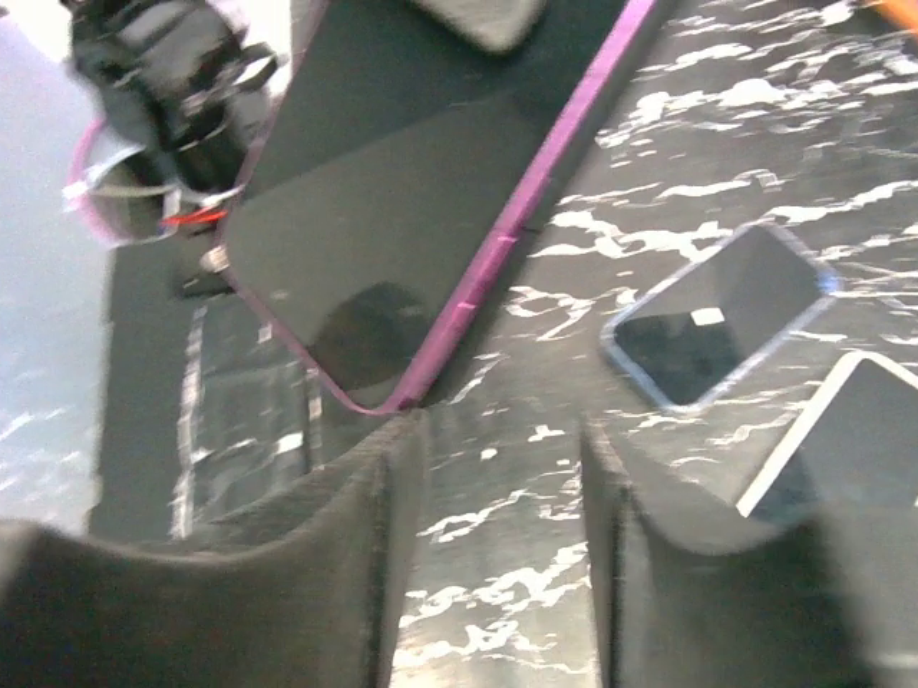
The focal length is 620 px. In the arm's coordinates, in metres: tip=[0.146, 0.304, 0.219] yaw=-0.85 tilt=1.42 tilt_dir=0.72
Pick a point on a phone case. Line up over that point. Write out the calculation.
Phone case: pixel (825, 275)
Where the gripper would land: (525, 584)
Offset right in the picture ≈ 0.194 m
Offset up in the picture ≈ 0.182 m
Picture right, in the arm's axes = (cos(yaw), sin(yaw)) = (cos(-0.85), sin(-0.85)) = (0.660, -0.751)
Picture up, in the arm's axes = (-sin(yaw), cos(yaw)) = (0.751, 0.660)
Move = offset right × picture right + offset up × picture up = 0.194 × (0.660, -0.751) + 0.182 × (0.751, 0.660) = (0.265, -0.026) m
Target = tip + move = (0.146, 0.304) + (0.265, -0.026) = (0.411, 0.278) m
Length of the move = √(0.265² + (-0.026)²) = 0.266 m
Lined up to begin with (within 0.02 m)? 0.266 ≥ 0.02, so no
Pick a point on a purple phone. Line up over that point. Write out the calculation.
Purple phone: pixel (432, 132)
Where the gripper would land: (525, 584)
Offset right in the picture ≈ -0.011 m
Offset up in the picture ≈ 0.040 m
Picture right, in the arm's axes = (cos(yaw), sin(yaw)) = (cos(-0.85), sin(-0.85)) = (0.660, -0.751)
Picture up, in the arm's axes = (-sin(yaw), cos(yaw)) = (0.751, 0.660)
Move = offset right × picture right + offset up × picture up = -0.011 × (0.660, -0.751) + 0.040 × (0.751, 0.660) = (0.023, 0.035) m
Target = tip + move = (0.146, 0.304) + (0.023, 0.035) = (0.169, 0.339) m
Length of the move = √(0.023² + 0.035²) = 0.042 m
Lined up to begin with (within 0.02 m)? 0.042 ≥ 0.02, so no
